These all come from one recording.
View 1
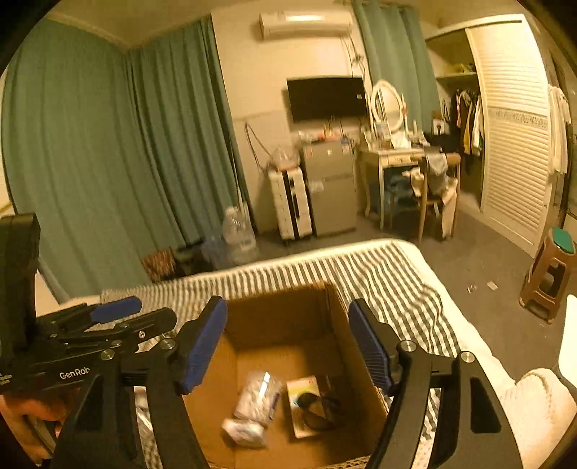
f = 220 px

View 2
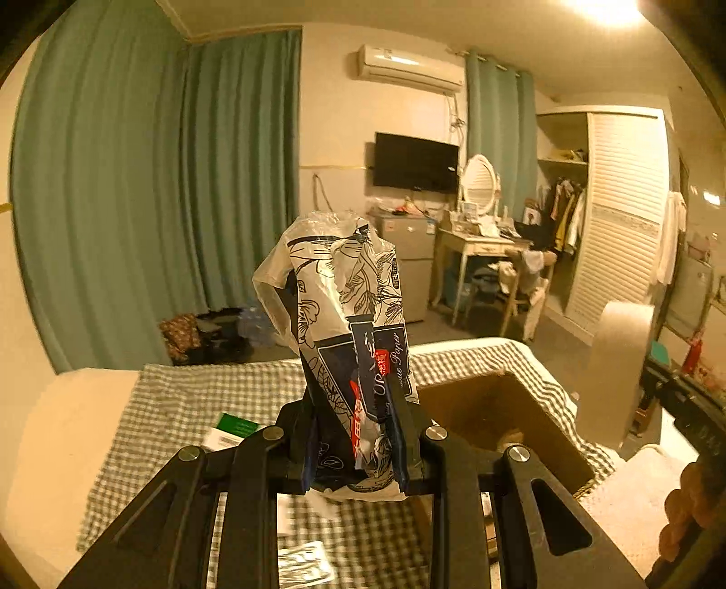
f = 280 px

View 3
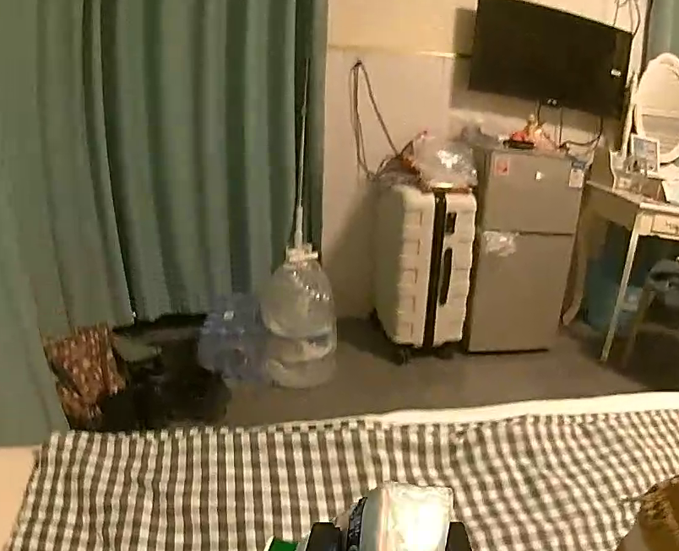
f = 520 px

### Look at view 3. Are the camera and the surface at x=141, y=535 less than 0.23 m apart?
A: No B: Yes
A: No

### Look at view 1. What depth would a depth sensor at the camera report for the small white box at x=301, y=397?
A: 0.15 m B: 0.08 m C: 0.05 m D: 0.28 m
D: 0.28 m

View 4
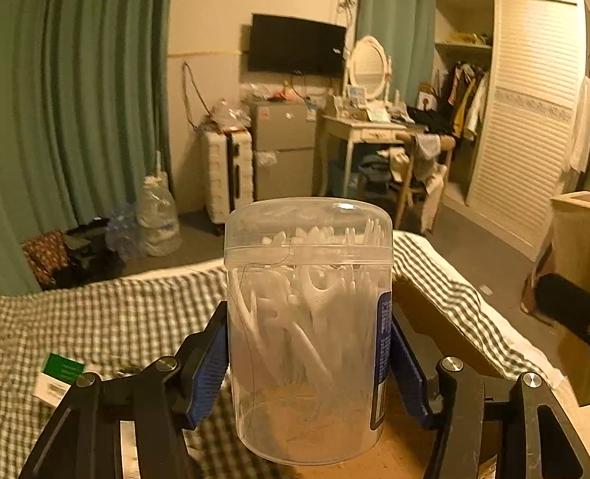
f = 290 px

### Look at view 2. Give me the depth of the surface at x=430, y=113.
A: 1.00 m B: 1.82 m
B: 1.82 m

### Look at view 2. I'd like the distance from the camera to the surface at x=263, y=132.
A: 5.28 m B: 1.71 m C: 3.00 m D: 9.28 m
B: 1.71 m

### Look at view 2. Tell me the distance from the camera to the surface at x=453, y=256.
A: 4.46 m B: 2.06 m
B: 2.06 m

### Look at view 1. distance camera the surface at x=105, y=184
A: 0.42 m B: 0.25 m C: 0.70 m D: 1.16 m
D: 1.16 m

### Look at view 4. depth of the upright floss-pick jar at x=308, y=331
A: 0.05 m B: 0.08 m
B: 0.08 m

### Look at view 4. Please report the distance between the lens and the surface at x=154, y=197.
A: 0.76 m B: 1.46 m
B: 1.46 m

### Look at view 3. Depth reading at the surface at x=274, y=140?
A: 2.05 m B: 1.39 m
A: 2.05 m

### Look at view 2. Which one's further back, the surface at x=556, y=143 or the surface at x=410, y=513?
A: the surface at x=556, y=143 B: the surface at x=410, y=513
A: the surface at x=556, y=143

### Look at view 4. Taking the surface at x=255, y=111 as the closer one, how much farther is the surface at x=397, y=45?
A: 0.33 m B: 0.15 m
A: 0.33 m

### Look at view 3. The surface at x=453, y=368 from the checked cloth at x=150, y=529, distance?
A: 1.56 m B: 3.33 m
A: 1.56 m

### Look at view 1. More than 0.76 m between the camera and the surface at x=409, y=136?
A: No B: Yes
B: Yes

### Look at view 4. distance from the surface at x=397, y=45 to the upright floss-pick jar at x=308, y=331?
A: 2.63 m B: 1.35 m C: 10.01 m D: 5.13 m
A: 2.63 m

